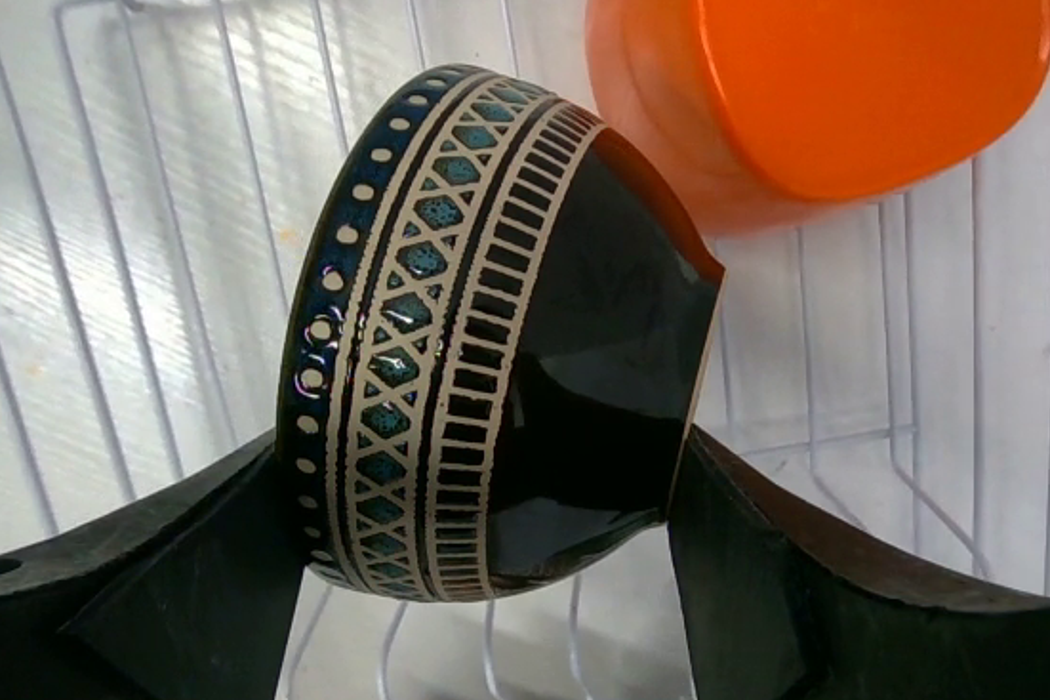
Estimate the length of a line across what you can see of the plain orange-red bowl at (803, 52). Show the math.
Physical size ~ 12.8 cm
Edges: (589, 61), (1049, 61)
Apparent size = 1049 - 589 = 460 px
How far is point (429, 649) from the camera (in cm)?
31.6
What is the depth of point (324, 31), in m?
0.258
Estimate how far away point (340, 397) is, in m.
0.112
